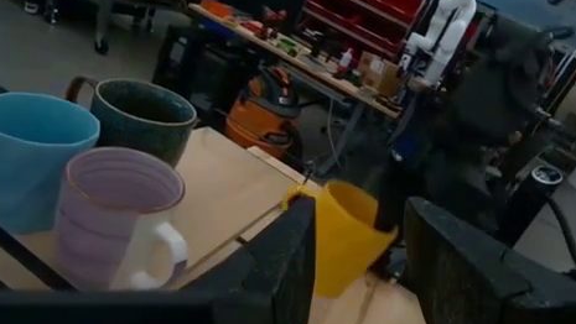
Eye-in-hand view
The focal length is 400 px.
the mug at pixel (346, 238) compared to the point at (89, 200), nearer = point at (89, 200)
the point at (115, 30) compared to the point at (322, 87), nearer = point at (322, 87)
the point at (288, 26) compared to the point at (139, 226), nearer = point at (139, 226)
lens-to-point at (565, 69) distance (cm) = 376
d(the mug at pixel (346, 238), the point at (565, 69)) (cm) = 448
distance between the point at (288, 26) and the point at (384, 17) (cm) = 109
